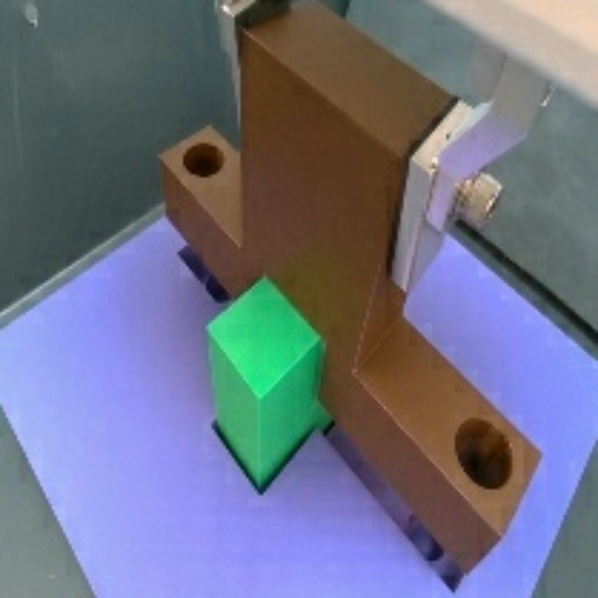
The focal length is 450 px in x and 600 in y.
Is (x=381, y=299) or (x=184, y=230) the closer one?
(x=381, y=299)

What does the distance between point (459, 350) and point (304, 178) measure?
0.137 metres

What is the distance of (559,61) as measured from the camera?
66mm

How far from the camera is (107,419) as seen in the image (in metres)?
0.200

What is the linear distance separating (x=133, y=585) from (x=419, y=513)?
107 millimetres

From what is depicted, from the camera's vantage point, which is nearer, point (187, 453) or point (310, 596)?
point (310, 596)

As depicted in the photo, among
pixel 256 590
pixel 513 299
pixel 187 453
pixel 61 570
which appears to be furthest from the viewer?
pixel 513 299

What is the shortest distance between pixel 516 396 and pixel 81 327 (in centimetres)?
21.8

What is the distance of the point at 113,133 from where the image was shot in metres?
0.302

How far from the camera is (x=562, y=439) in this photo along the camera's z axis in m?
0.213

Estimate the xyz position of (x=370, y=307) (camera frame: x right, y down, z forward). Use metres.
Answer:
(0.022, 0.002, 0.138)

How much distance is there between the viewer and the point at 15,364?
0.208 metres

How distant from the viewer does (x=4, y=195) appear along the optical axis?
10.48 inches

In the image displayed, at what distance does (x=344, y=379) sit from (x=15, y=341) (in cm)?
16.0

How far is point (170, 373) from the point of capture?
0.700 ft

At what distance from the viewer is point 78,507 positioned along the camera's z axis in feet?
0.592

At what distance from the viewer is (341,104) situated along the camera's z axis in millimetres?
113

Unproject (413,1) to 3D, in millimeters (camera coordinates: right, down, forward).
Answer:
(99, -194, 376)

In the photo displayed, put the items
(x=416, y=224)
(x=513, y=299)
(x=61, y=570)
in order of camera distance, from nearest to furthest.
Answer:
(x=416, y=224) → (x=61, y=570) → (x=513, y=299)

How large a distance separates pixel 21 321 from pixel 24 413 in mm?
40

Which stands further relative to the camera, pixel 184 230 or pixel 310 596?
pixel 184 230

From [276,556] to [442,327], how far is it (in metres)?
0.124

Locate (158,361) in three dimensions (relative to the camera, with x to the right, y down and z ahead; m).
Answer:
(-0.067, 0.022, 0.216)
